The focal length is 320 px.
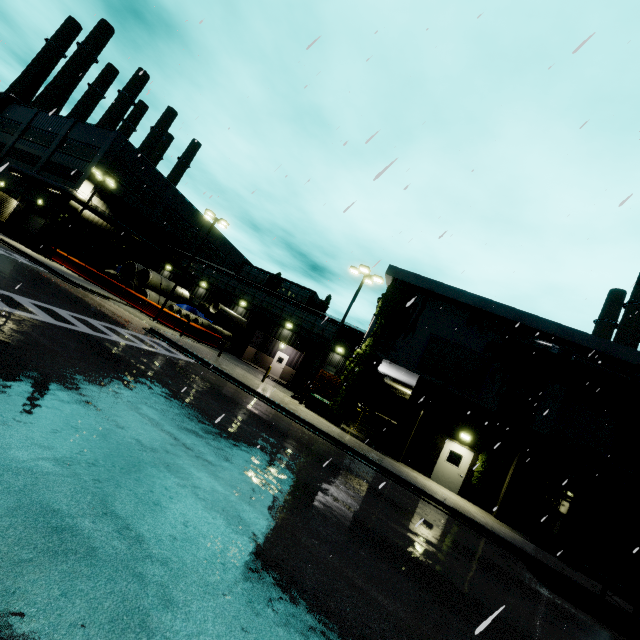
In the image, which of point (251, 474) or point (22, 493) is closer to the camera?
point (22, 493)

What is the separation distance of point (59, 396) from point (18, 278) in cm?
1343

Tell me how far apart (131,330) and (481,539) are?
721 inches

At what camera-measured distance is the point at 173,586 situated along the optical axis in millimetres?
3262

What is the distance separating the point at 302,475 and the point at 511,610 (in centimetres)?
533

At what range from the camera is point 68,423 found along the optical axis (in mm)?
5199

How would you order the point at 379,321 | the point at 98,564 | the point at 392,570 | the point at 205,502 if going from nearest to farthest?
the point at 98,564 → the point at 205,502 → the point at 392,570 → the point at 379,321

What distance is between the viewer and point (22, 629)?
229 cm

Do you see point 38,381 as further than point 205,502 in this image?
Yes

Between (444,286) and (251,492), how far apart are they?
55.5 ft

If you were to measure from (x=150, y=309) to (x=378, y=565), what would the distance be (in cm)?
2641

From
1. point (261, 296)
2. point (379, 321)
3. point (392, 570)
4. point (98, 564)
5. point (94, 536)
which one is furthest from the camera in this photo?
point (261, 296)

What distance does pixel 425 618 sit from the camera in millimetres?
4988

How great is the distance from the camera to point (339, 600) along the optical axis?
172 inches

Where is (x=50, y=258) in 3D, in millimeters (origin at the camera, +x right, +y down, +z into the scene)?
(-26397, -6024, 31344)

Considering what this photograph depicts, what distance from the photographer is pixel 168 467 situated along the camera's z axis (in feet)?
17.9

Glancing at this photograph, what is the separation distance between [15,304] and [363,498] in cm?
1260

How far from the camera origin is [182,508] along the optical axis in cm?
457

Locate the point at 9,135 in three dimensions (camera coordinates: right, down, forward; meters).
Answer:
(-38.78, -23.04, 39.97)

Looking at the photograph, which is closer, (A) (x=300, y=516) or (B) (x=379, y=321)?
(A) (x=300, y=516)

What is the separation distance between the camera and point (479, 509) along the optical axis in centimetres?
1630

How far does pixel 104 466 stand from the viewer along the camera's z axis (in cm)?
459

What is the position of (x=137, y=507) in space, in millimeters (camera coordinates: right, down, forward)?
(-2346, 2410, 4113)
